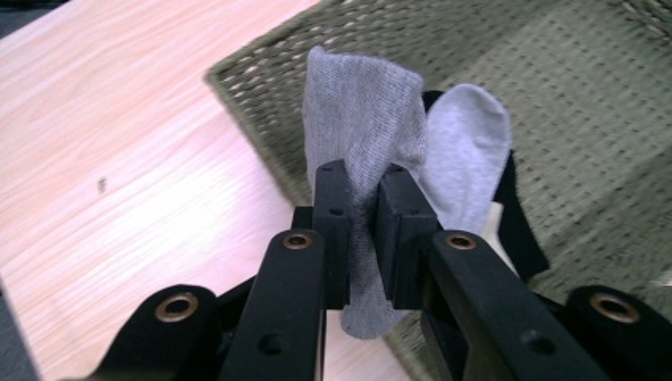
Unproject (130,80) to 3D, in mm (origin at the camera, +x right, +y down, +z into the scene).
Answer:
(-208, -112, 346)

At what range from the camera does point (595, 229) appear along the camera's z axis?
0.928ft

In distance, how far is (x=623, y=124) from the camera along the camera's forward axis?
0.307 m

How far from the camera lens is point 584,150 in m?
0.302

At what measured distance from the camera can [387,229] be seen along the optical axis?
9.1cm

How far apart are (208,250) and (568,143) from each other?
0.331 meters

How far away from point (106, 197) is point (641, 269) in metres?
0.429

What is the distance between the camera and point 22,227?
0.309 m

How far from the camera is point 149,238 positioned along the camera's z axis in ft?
0.987

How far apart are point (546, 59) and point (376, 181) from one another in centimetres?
31.6

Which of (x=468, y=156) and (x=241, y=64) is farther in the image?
(x=468, y=156)

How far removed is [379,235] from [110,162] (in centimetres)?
31.9

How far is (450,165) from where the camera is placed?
0.825 ft

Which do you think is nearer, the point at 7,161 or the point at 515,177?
the point at 515,177

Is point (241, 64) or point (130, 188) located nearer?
point (241, 64)

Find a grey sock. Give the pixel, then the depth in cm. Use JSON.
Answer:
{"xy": [360, 135], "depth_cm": 10.8}

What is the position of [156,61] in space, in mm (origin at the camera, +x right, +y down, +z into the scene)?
(-185, -133, 351)

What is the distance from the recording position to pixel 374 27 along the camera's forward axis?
0.270m
